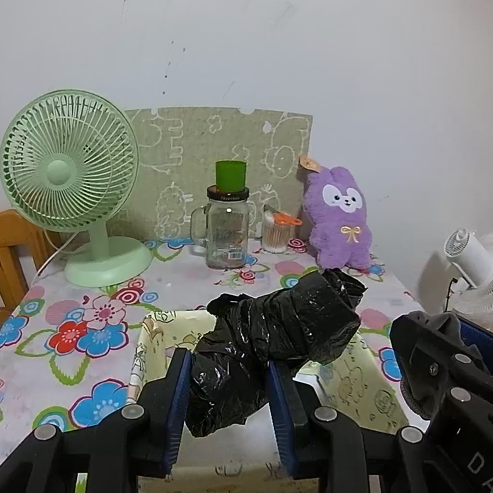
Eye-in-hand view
In terms of actual size, which is smaller: the green lid or the purple plush rabbit?
A. the purple plush rabbit
B. the green lid
Answer: B
Which way does the purple plush rabbit need to move relative to the camera to reach the green desk fan, farther or closer?
A. farther
B. closer
Answer: B
Which way across the photo must the purple plush rabbit be dragged so that it reaches the green lid? Select right or left.
A. left
B. right
Answer: A
left or right: which way does the green desk fan go to reach the purple plush rabbit?
A. left
B. right
Answer: B
